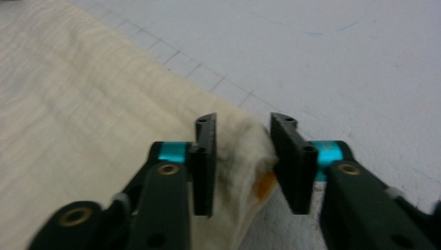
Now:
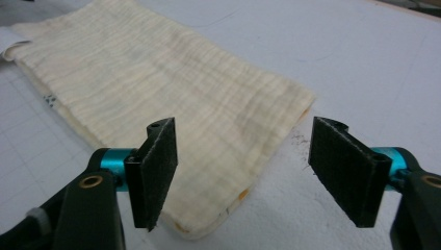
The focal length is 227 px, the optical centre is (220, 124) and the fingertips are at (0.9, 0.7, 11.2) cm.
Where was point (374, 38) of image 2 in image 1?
out of view
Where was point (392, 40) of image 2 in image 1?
out of view
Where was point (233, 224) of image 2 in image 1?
out of view
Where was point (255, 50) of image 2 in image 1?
[242, 23]
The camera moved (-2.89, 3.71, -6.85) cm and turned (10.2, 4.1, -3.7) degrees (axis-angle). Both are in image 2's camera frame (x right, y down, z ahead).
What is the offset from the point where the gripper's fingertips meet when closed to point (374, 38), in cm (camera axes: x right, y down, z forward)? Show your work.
Match in image 1: out of view, so can't triangulate
Depth ≈ 25.9 cm
Right of the camera ≈ 17.9 cm
Down from the camera ≈ -10.0 cm
Offset = (right, down, depth) - fingertips = (17.9, -10.0, 25.9) - (0.9, 0.7, 11.2) = (17.0, -10.7, 14.7) cm
Would the fingertips close on that exact spot? no
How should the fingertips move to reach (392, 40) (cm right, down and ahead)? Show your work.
Match in image 1: out of view, so can't triangulate
Depth ≈ 25.7 cm
Right of the camera ≈ 19.7 cm
Down from the camera ≈ -9.7 cm
Offset = (right, down, depth) - fingertips = (19.7, -9.7, 25.7) - (0.9, 0.7, 11.2) = (18.8, -10.4, 14.5) cm
Would the fingertips close on that exact spot? no
